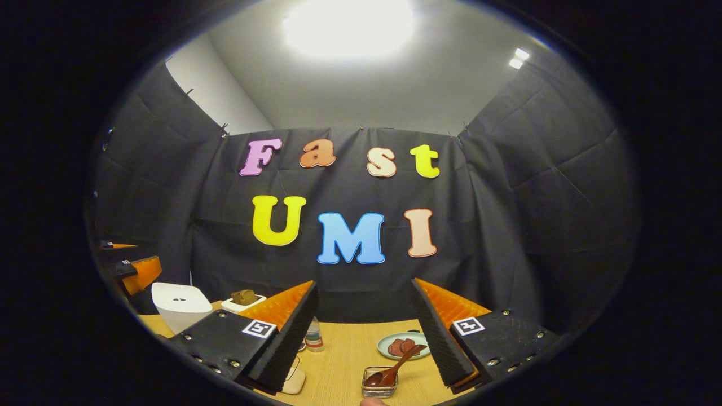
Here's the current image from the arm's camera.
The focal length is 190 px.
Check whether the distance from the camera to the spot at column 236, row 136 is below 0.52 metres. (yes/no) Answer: no
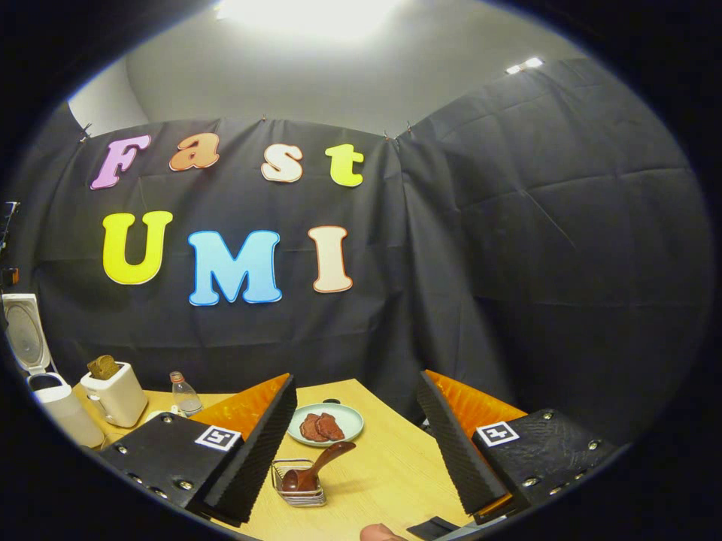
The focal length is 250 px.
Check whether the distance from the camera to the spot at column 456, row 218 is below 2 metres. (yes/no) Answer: yes
